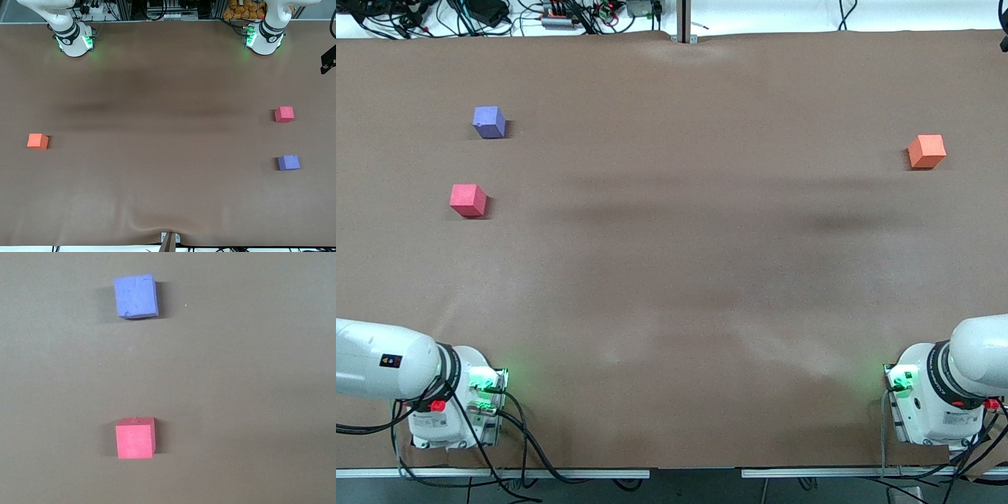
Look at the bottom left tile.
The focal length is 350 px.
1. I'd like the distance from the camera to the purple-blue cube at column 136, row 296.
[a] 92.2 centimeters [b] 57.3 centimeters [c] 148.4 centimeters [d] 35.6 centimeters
b
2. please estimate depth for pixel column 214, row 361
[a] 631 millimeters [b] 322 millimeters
a
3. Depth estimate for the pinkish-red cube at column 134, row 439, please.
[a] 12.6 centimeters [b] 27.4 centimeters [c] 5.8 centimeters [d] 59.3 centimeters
d
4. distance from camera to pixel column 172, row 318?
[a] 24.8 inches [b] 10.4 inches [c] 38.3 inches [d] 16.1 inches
a
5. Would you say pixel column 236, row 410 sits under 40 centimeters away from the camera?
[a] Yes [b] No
b
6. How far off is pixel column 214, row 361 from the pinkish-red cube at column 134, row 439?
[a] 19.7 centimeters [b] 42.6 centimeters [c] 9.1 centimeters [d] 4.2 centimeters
a
